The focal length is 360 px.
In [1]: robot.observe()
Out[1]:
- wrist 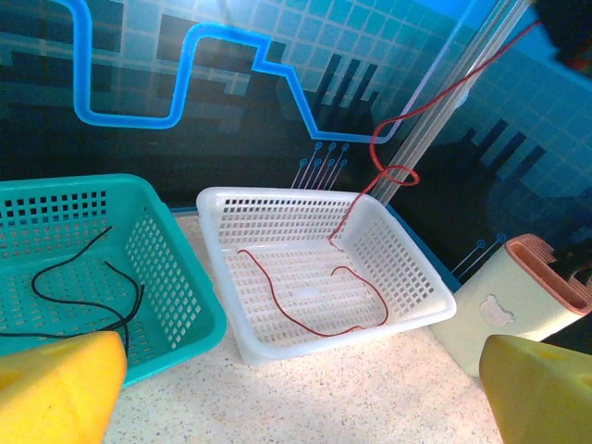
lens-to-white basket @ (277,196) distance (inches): 22.3
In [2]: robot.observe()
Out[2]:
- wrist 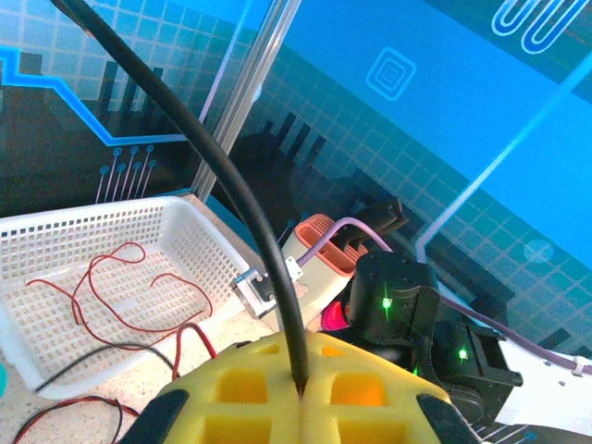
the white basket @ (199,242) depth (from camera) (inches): 26.4
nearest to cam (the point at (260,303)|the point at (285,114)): point at (260,303)
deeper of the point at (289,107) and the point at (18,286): point at (289,107)
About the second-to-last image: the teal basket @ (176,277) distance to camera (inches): 16.2
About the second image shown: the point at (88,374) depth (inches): 18.7
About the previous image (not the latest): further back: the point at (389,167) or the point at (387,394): point at (389,167)
